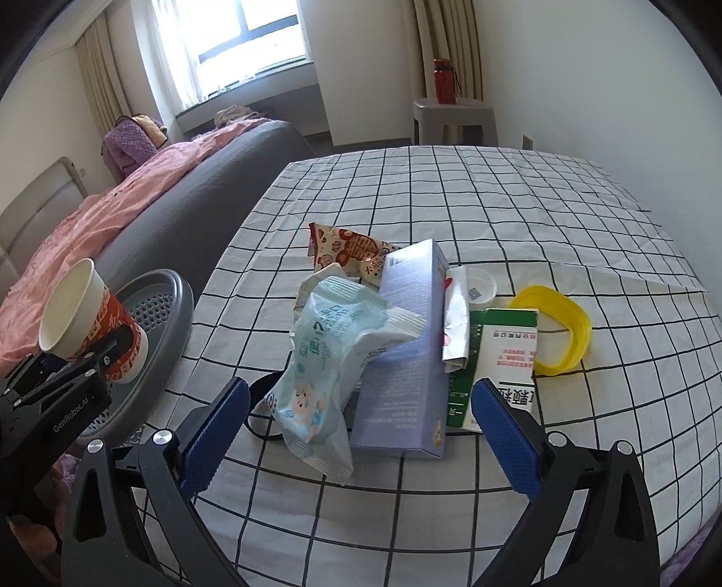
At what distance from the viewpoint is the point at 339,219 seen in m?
0.341

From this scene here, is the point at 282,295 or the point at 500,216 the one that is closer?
the point at 282,295

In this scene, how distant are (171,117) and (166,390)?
279.2 cm

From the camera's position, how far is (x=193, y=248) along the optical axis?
530mm

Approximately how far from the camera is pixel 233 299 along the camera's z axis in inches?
10.55

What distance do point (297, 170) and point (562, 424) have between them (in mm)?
537

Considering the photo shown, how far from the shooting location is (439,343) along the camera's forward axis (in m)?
0.156

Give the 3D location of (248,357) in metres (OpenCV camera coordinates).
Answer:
(-0.097, 0.047, 0.221)

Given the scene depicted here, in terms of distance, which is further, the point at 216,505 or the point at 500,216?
the point at 500,216

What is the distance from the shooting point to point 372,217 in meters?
0.333

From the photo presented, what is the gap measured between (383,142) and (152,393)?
2.033m

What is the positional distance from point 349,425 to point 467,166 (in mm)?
436

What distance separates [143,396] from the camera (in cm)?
18.1

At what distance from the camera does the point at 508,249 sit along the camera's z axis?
24.7 centimetres

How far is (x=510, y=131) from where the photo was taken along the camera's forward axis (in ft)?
3.438

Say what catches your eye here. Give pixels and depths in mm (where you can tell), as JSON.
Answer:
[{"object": "cup", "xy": [90, 323]}, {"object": "lilac box", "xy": [407, 348]}, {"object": "pale blue wipes packet", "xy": [334, 357], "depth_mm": 129}, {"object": "red patterned wrapper", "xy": [348, 253], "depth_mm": 241}, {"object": "yellow ring", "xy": [560, 334]}]

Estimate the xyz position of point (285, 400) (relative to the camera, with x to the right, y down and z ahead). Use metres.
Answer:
(-0.044, 0.057, 0.151)

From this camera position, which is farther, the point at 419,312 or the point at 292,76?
the point at 292,76
